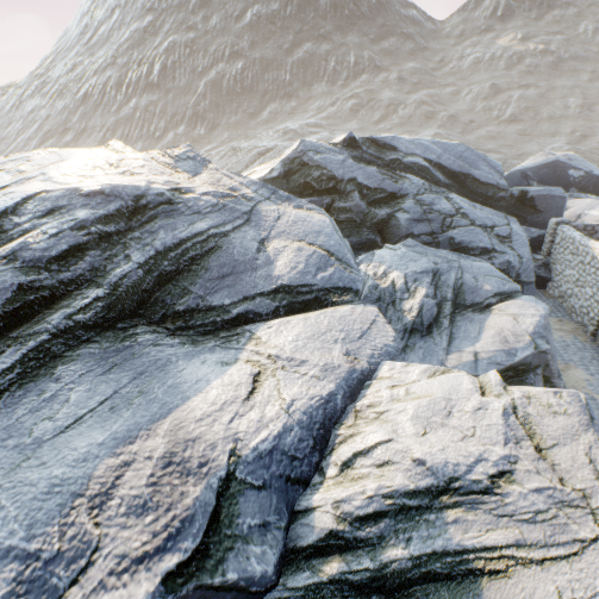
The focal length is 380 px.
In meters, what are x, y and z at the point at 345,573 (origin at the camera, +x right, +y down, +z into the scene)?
(0.56, 3.37, 4.52)

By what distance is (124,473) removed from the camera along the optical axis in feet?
16.4

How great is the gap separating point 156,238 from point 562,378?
12.9 meters

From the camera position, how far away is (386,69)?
79408 millimetres

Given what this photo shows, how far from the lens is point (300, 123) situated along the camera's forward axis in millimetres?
65736

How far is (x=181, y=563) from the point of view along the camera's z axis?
4083 mm

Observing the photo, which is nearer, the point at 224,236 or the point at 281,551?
the point at 281,551

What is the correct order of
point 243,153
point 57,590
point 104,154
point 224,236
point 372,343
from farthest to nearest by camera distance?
point 243,153 > point 104,154 > point 224,236 > point 372,343 > point 57,590

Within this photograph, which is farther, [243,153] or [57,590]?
[243,153]

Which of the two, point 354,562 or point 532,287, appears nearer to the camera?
point 354,562

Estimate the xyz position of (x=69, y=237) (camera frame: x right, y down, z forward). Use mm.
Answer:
(-5339, -1419, 8550)

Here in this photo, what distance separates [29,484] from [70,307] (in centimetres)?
383

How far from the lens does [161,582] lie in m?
3.88

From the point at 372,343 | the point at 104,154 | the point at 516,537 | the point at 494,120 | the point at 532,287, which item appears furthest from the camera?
the point at 494,120

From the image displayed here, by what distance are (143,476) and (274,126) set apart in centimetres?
7443

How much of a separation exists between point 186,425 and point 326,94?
267 feet

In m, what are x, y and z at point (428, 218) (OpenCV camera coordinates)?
(5.55, -3.48, 17.45)

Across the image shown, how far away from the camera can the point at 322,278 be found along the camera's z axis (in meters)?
10.4

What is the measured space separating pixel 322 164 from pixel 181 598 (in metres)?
17.5

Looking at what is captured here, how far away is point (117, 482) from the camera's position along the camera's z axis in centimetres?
487

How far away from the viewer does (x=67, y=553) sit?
13.5 feet

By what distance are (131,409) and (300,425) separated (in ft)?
9.36

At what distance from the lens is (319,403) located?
6.51 metres
